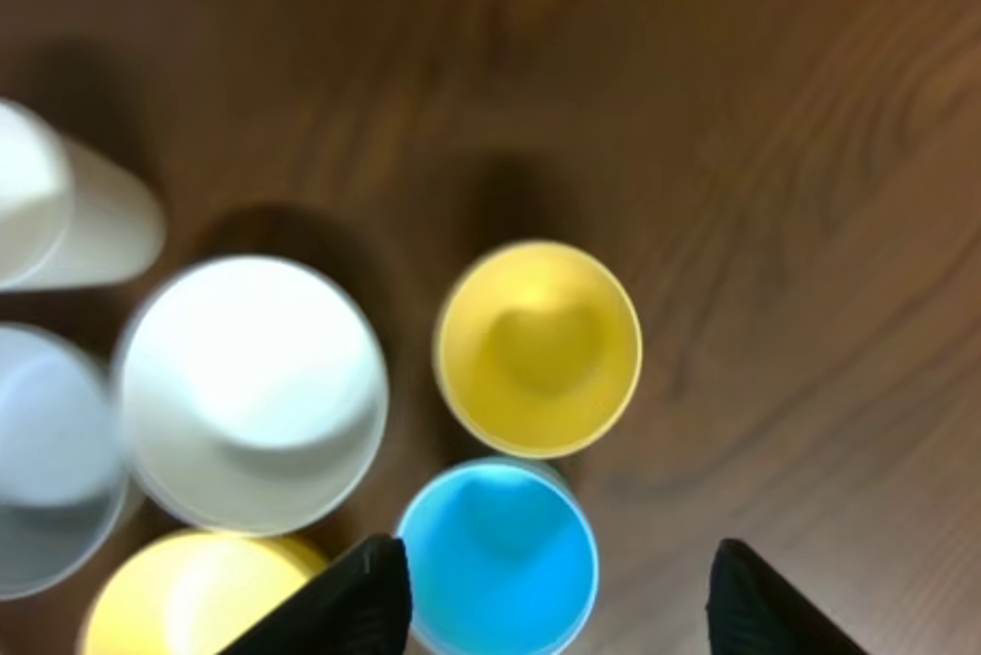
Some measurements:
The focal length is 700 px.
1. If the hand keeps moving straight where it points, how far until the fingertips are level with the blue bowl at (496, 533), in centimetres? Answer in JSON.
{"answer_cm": 19.5}
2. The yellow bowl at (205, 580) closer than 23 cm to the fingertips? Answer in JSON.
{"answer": false}
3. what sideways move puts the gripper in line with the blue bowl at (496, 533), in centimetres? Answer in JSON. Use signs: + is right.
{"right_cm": -2.7}
